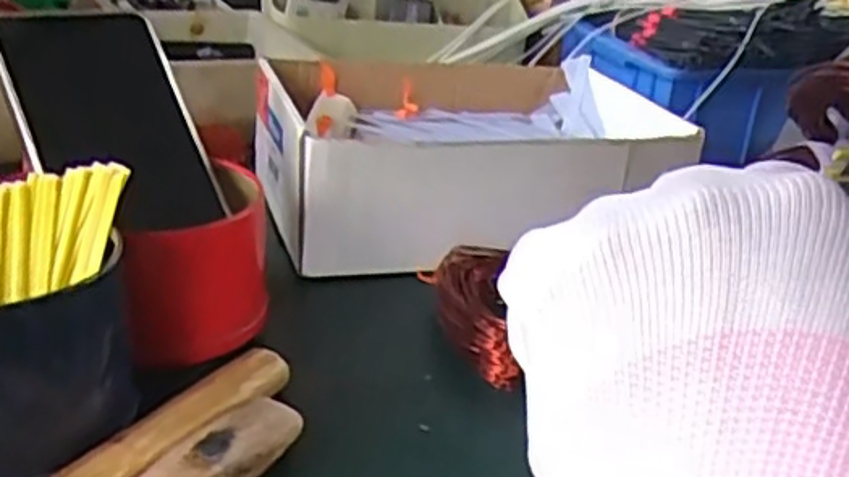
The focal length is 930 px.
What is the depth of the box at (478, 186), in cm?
57.8
